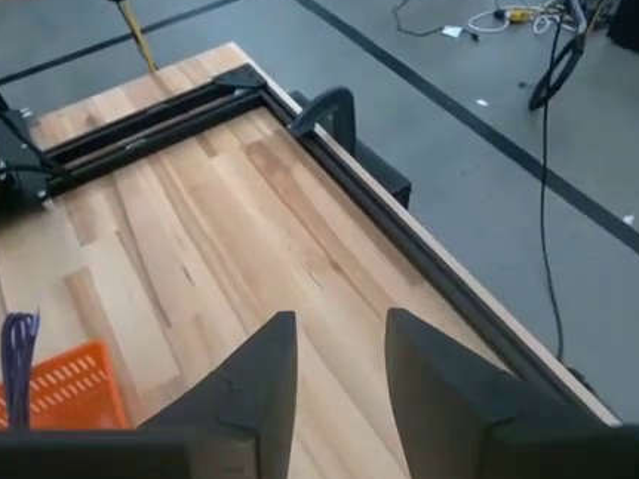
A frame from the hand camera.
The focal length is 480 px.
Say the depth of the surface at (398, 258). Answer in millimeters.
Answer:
510
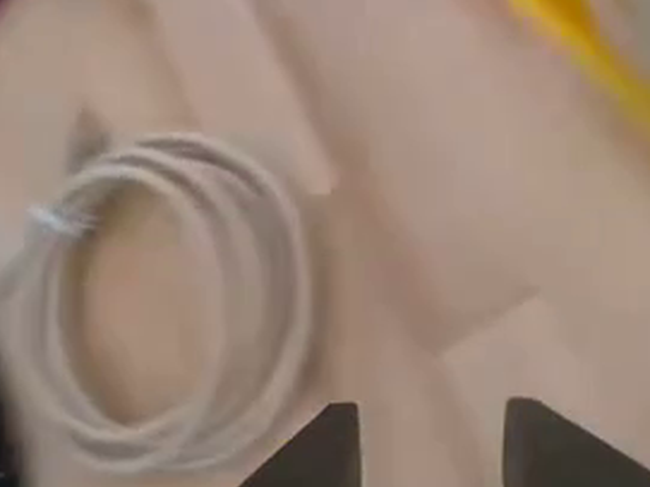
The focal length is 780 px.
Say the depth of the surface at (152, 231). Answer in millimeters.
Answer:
349
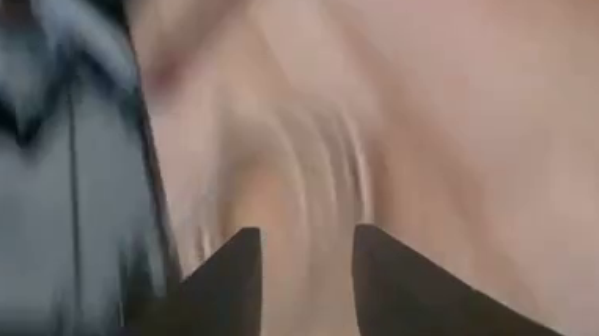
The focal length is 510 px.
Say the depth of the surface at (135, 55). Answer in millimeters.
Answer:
556
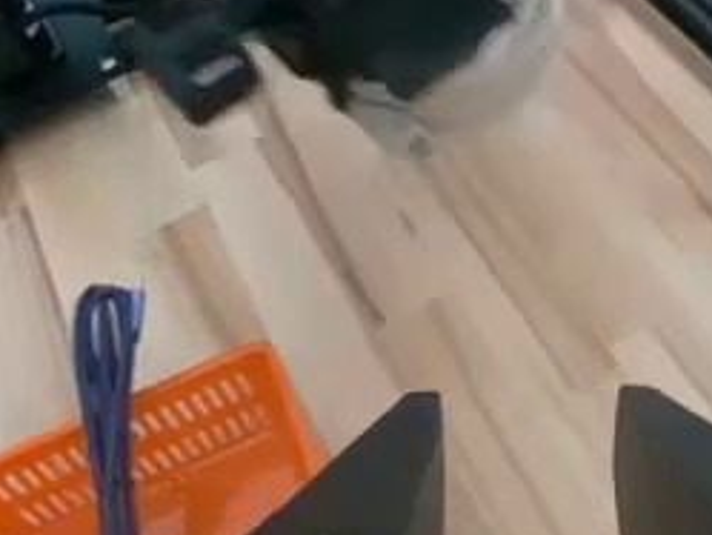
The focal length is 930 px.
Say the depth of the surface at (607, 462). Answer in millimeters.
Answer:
404
